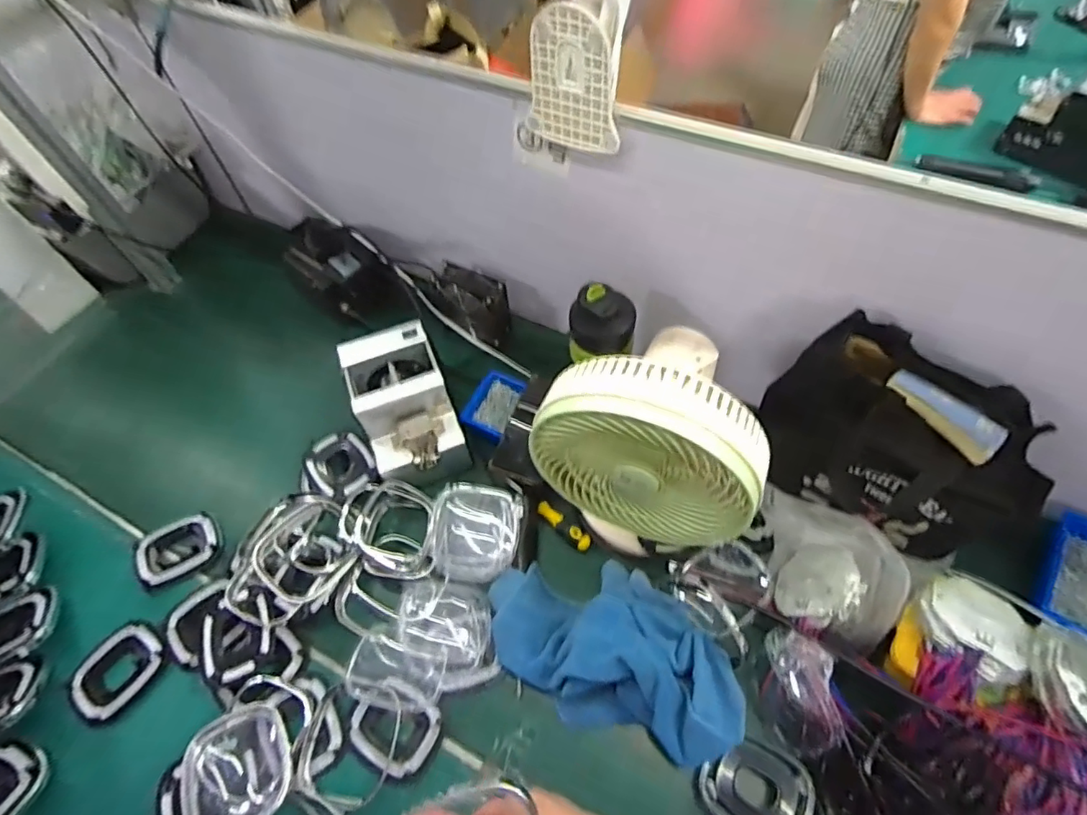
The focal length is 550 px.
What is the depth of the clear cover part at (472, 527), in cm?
72.1
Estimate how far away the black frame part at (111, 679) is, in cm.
69.0
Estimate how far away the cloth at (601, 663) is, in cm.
63.7
